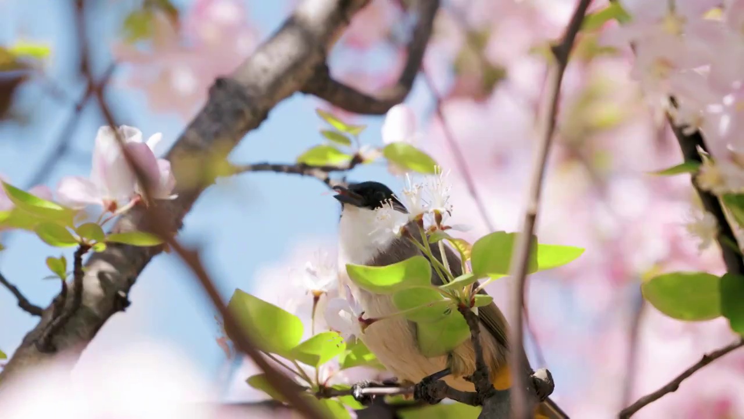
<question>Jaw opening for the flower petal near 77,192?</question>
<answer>About 0.015 meters.</answer>
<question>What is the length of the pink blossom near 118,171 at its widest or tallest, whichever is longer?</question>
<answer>0.053 meters, roughly.</answer>
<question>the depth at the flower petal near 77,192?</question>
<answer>That's 0.512 meters.</answer>
